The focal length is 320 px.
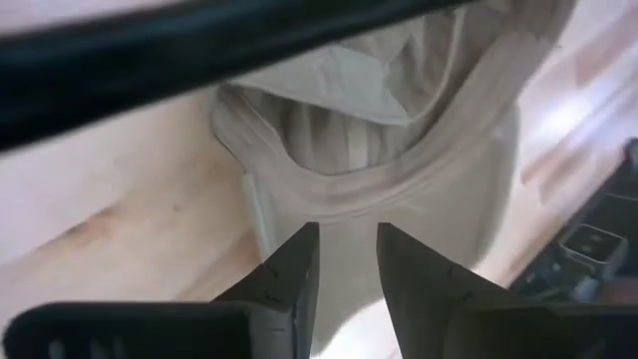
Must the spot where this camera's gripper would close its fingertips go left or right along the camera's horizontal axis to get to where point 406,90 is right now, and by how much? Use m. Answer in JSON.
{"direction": "right", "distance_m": 0.036}

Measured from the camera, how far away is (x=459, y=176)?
20.0cm

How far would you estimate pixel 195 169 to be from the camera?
0.154m

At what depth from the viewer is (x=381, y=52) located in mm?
162

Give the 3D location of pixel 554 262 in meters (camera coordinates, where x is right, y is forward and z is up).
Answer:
(0.246, 0.336, -0.084)

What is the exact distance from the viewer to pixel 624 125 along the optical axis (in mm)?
385

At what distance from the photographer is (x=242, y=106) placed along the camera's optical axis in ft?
0.491

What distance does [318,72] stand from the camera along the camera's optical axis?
0.130 metres

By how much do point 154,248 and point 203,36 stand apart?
0.100m

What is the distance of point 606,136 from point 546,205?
0.414 ft

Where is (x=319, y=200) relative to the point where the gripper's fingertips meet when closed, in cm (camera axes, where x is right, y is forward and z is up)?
(-1.1, 7.4, 0.9)

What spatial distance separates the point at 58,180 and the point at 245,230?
8.4cm

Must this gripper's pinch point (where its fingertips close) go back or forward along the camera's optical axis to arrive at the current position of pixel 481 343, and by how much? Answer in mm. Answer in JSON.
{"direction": "back", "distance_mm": 59}

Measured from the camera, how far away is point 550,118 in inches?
11.81

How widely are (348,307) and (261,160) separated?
10.4 cm

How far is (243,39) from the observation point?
0.378ft

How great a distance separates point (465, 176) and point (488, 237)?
47 mm

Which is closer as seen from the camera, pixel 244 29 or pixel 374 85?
pixel 244 29

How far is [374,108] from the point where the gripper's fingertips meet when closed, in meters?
0.069

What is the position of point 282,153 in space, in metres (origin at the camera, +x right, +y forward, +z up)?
(-0.019, 0.164, 0.015)

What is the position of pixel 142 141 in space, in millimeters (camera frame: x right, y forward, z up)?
(-78, 140, 18)

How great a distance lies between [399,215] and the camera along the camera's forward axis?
0.207 m

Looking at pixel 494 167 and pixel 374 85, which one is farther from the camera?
pixel 494 167

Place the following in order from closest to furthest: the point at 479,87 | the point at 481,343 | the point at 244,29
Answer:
the point at 481,343 < the point at 244,29 < the point at 479,87

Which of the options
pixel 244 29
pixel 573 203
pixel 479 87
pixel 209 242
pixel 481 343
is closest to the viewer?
pixel 481 343

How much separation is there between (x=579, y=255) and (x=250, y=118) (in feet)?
1.190

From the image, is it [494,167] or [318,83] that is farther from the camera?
[494,167]
